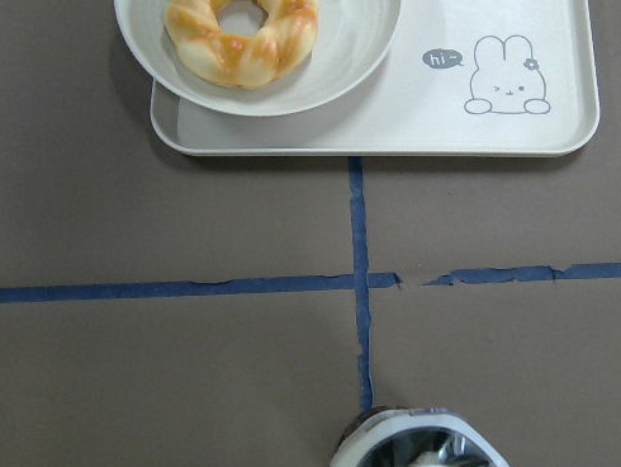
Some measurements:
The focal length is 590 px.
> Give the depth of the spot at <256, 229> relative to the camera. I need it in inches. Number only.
16
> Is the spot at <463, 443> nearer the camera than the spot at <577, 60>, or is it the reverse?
spot at <463, 443>
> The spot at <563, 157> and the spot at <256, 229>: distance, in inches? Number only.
9
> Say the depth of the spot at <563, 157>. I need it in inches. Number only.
16
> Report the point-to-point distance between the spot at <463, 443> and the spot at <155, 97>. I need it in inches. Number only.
13
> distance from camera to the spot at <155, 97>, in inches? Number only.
17
